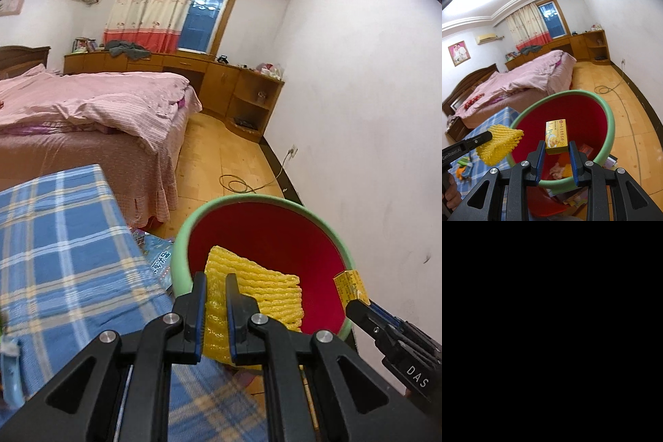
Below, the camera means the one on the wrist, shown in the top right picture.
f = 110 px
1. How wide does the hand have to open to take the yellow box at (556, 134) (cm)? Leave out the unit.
2.6
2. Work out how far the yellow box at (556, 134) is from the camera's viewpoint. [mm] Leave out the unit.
124
